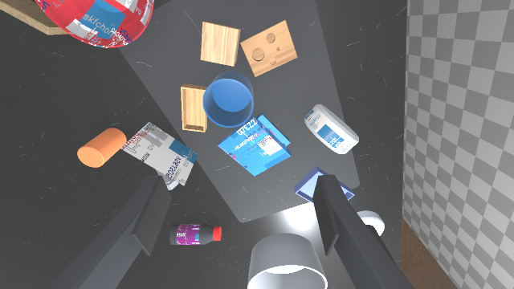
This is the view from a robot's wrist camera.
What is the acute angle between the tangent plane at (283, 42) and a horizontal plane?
about 1 degree
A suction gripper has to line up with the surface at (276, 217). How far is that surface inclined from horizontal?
about 0 degrees
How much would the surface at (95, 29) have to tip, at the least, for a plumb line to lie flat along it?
about 46 degrees
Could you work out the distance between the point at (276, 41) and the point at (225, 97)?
about 11.4 centimeters
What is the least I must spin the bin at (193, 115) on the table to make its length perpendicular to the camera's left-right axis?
about 9 degrees
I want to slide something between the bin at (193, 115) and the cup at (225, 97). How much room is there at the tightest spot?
about 0.5 centimeters
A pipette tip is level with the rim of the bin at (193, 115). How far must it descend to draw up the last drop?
about 1.7 centimeters
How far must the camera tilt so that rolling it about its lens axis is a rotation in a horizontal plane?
about 30 degrees
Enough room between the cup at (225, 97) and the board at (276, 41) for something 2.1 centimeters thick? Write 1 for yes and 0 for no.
0
